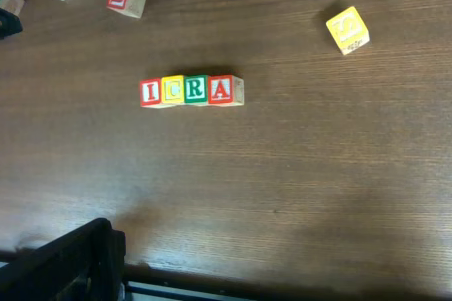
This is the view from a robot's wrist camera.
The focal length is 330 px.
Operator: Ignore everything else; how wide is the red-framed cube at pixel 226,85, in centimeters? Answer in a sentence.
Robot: A gripper closing on the red-framed cube at pixel 226,85 needs an opening of about 3.9cm.
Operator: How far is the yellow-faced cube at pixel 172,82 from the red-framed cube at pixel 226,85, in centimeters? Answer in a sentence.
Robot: Measured point to point, the yellow-faced cube at pixel 172,82 and the red-framed cube at pixel 226,85 are 6.7cm apart.
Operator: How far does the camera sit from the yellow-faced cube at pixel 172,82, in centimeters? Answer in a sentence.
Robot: Seen from the camera, the yellow-faced cube at pixel 172,82 lies at a depth of 36.3cm.
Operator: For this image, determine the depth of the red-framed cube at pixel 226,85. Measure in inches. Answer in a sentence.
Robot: In camera coordinates, the red-framed cube at pixel 226,85 has a depth of 13.5in.
